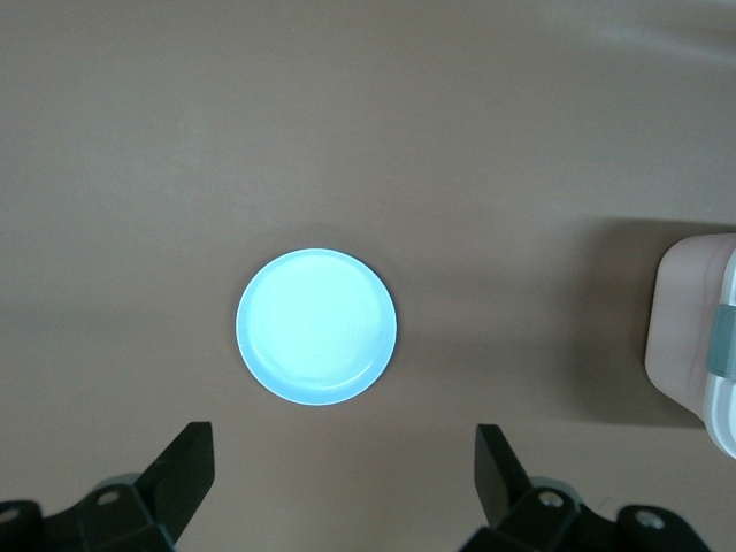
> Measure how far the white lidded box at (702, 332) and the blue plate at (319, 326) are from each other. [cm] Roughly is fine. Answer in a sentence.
The estimated distance from the blue plate at (319, 326) to the white lidded box at (702, 332) is 40 centimetres.
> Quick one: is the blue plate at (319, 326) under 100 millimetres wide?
No.
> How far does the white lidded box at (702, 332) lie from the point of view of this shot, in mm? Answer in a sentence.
Measured from the camera, the white lidded box at (702, 332) is 441 millimetres away.
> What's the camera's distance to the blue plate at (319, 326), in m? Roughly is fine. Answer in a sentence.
Seen from the camera, the blue plate at (319, 326) lies at a depth of 0.53 metres.
